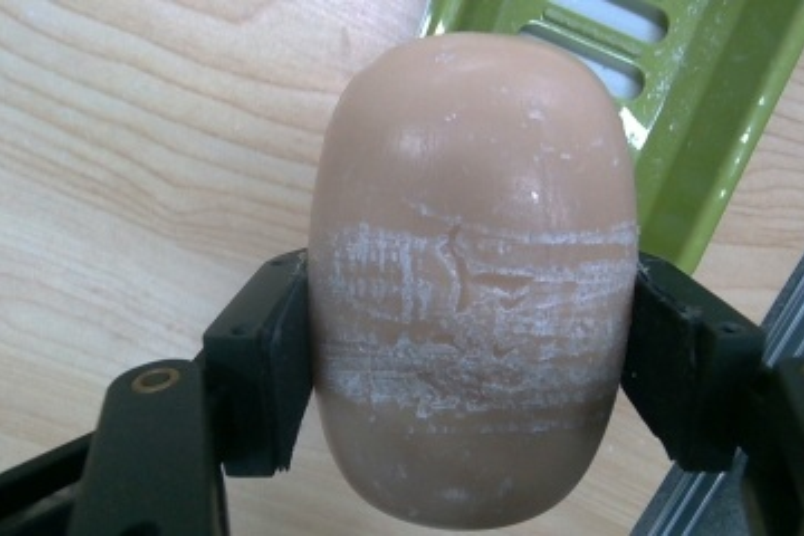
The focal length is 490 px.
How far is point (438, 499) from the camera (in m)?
0.08
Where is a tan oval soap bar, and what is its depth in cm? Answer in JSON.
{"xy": [472, 246], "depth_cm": 6.9}
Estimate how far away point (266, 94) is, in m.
0.15
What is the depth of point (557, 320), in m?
0.07
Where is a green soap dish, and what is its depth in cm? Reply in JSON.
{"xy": [693, 59], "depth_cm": 14.8}
